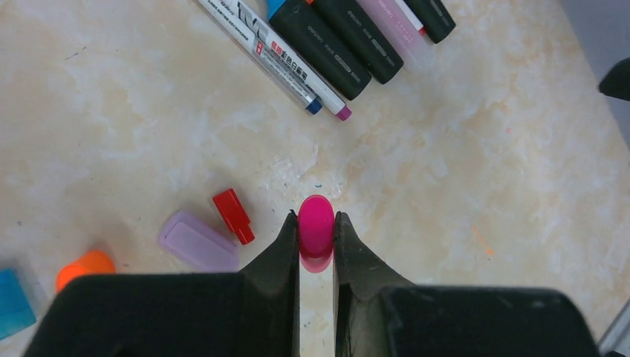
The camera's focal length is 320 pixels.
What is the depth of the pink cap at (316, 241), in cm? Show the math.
Actual span ≈ 3.2 cm
Edges: (316, 195), (316, 272)
Span in pixels = 272 − 195 = 77 px
Depth = focal length × actual span / span in pixels = 320 × 3.2 / 77 = 13.3 cm
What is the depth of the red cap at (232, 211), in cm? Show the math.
Actual span ≈ 3.4 cm
Edges: (222, 193), (249, 243)
Span in pixels = √((249 − 222)² + (243 − 193)²) = 57 px
Depth = focal length × actual span / span in pixels = 320 × 3.4 / 57 = 19.1 cm
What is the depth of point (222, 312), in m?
0.032
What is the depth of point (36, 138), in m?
0.166
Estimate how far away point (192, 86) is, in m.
0.192
